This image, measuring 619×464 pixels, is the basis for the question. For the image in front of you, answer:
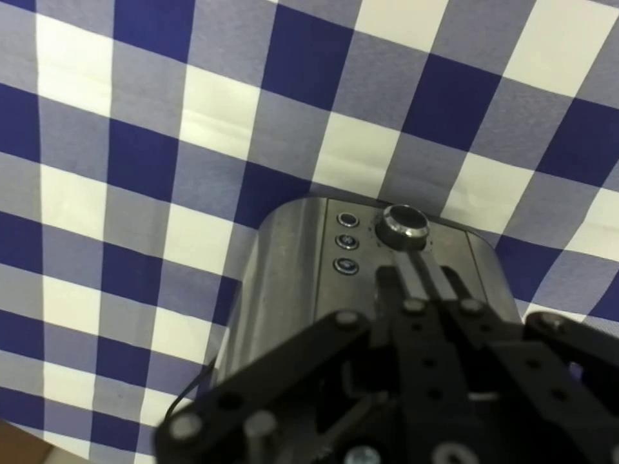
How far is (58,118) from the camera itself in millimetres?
281

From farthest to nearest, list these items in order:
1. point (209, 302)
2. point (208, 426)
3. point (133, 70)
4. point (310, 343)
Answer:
1. point (209, 302)
2. point (133, 70)
3. point (310, 343)
4. point (208, 426)

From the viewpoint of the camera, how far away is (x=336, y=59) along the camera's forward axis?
0.817ft

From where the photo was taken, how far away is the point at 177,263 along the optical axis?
32.4 cm

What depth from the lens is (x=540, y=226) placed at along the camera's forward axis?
28.5 cm

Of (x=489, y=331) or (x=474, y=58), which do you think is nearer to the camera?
(x=489, y=331)

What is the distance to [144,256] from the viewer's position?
0.323 m

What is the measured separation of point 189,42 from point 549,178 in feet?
0.704

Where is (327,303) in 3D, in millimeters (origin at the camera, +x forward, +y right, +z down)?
(201, 8, 31)

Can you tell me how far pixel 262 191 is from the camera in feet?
0.955

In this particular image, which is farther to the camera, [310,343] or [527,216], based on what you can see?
[527,216]

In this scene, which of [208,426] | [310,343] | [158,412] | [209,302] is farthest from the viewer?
[158,412]

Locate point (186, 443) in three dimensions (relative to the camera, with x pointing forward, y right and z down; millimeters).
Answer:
(81, -21, 36)

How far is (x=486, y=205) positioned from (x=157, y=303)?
233 mm

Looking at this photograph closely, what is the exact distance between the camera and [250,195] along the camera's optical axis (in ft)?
0.962

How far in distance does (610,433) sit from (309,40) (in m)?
0.221

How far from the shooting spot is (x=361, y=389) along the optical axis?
123 mm

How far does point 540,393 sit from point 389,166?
0.199 metres

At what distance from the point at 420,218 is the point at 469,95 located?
0.071m

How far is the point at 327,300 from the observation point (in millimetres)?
202

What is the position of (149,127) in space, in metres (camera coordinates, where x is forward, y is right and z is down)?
(0.278, -0.093, -0.061)

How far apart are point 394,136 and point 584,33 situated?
4.13 inches

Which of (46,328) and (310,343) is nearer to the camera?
(310,343)
